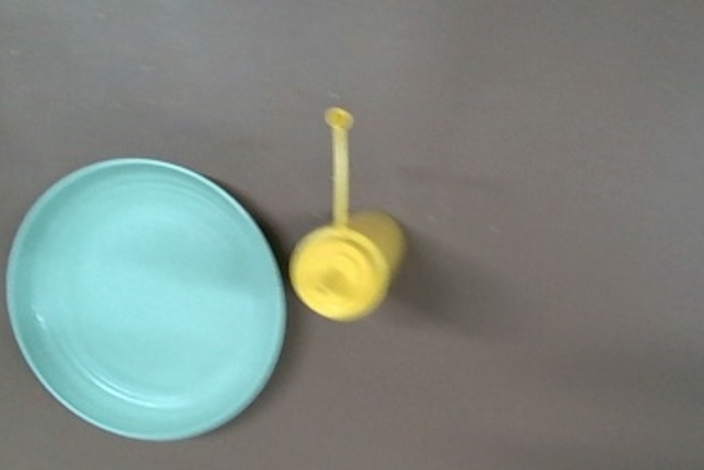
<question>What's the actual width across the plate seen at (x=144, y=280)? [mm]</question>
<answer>198</answer>
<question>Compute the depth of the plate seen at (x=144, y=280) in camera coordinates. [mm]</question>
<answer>524</answer>
